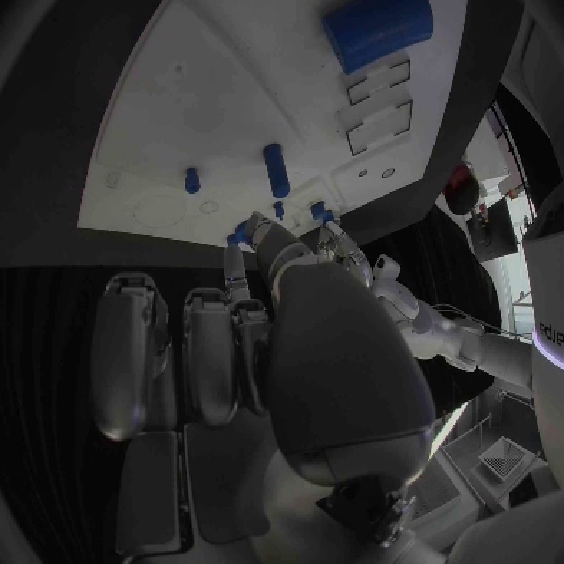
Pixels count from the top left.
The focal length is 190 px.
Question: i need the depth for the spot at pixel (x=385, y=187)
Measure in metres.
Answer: 0.309m

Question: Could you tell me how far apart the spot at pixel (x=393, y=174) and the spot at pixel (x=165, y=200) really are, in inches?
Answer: 13.0in

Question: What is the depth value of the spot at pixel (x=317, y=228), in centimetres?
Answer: 43.9cm

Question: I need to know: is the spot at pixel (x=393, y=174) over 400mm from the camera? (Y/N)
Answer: N

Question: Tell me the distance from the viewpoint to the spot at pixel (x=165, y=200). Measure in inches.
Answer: 7.1in

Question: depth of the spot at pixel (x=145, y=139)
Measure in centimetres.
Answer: 9.7cm

